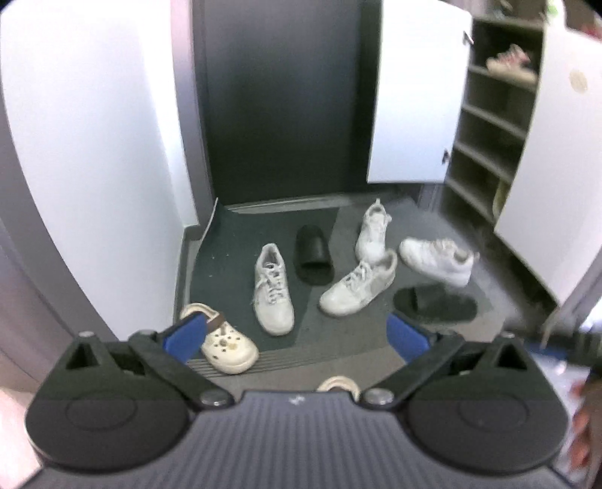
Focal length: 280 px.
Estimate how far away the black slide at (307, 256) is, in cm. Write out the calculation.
Physical size ≈ 11.8 cm
Edge pixels: (294, 260), (329, 251)
Size in pixels = √((329 − 294)² + (260 − 251)²) = 36 px
Depth = focal length × physical size / size in pixels = 280 × 11.8 / 36 = 91.8 cm
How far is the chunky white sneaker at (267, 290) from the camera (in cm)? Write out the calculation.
Physical size ≈ 9.5 cm
Edge pixels: (254, 293), (287, 287)
Size in pixels = √((287 − 254)² + (293 − 287)²) = 34 px
Depth = focal length × physical size / size in pixels = 280 × 9.5 / 34 = 78.2 cm
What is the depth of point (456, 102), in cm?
85.7
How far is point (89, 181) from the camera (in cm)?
33.2
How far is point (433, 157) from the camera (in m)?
1.016
